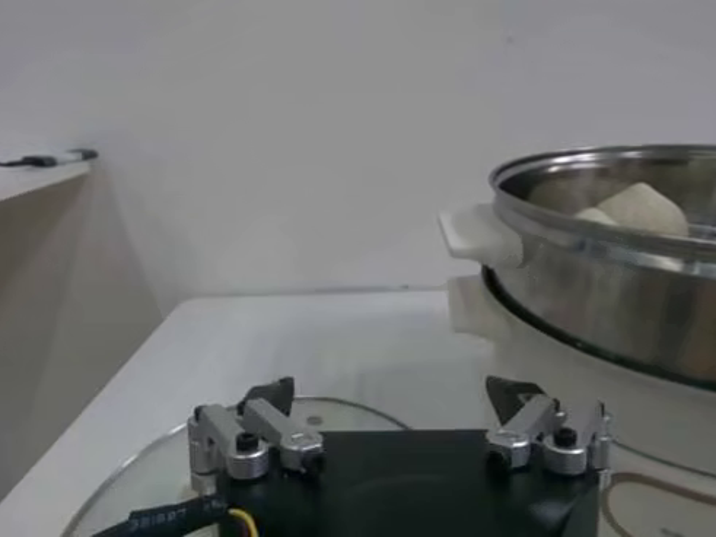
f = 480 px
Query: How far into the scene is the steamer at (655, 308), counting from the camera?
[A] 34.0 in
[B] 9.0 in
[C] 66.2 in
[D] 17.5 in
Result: B
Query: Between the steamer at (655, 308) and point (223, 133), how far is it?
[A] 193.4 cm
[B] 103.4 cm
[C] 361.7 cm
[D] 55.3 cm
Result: D
